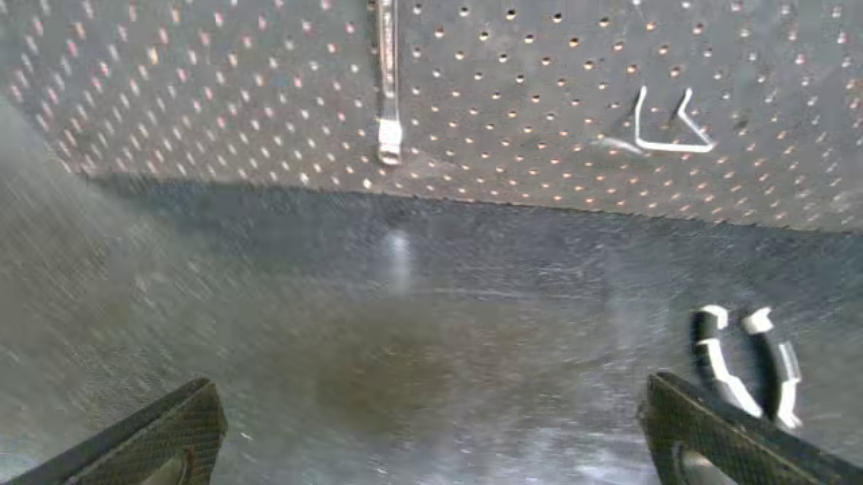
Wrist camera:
Is the gripper positioned left of the pliers located at (x=777, y=356)? (Y/N) Y
Is the hook located at (x=703, y=148) positioned on the left of my jaws? (Y/N) N
in this photo, which way does the pegboard located at (x=208, y=92) have to slide to end up at the hook located at (x=703, y=148): right or left? right
In image coordinates, must the pliers located at (x=777, y=356) move up or down to reach the pegboard located at (x=208, y=92)? up
